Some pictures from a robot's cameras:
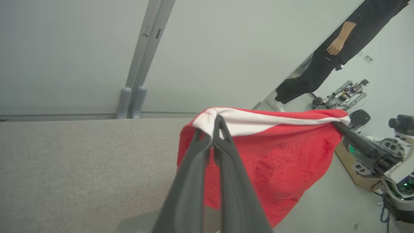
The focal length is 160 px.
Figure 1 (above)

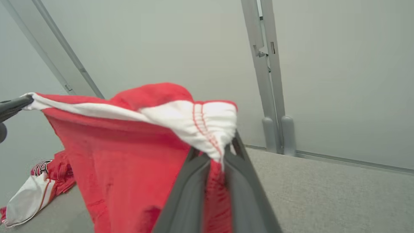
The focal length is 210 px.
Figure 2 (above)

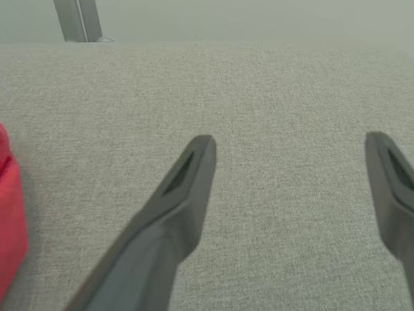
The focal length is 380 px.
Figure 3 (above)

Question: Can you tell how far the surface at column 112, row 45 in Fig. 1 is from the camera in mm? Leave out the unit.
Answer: 490

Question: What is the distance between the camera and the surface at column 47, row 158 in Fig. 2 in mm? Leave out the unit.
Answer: 1035

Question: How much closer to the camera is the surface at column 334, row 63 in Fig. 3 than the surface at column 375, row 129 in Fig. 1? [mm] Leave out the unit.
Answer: 2330

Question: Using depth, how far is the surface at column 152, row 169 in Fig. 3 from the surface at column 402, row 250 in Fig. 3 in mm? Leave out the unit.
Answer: 215

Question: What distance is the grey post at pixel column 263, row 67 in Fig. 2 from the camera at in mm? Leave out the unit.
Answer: 634

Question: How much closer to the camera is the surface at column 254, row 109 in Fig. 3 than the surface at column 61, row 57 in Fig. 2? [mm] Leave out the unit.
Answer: 766

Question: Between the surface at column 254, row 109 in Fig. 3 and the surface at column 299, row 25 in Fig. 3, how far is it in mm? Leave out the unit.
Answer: 527

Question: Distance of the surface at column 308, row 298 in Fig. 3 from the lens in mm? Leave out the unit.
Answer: 201

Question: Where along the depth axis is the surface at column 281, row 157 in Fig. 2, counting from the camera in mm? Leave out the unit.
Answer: 444

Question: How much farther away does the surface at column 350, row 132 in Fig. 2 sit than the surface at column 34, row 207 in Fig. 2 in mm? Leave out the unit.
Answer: 110

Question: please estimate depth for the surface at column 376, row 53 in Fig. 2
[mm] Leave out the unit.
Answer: 468

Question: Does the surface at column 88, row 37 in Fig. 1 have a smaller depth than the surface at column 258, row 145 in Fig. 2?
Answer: Yes

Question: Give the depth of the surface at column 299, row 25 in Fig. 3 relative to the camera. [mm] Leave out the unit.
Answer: 774

